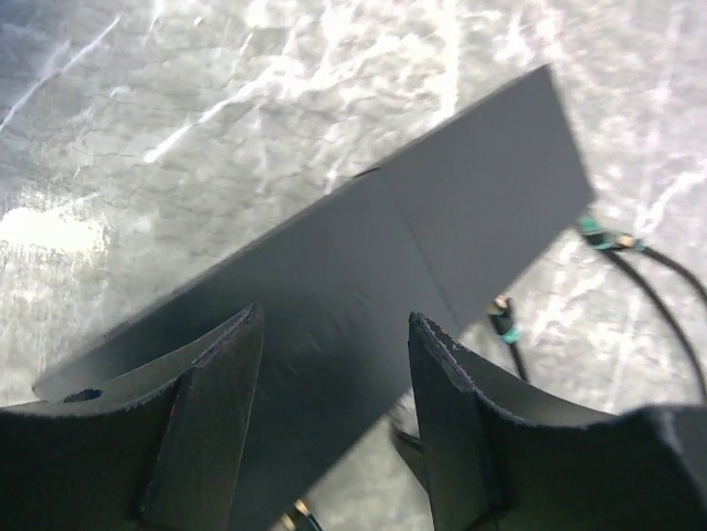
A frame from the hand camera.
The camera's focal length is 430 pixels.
Question: What's the z-distance of point <172, 121> from the camera?
Answer: 181mm.

Question: Compared with point <586, 58>, is point <80, 114> farther from the camera?
Answer: No.

Question: Which of these is closer to the viewer: point <613, 27> or point <334, 407>?
Answer: Point <334, 407>.

Question: Which is nearest the camera out of point <590, 23> and point <49, 355>?
Answer: Point <49, 355>.

Question: How far is point <49, 355> located from point <334, 407>?
Answer: 112mm.

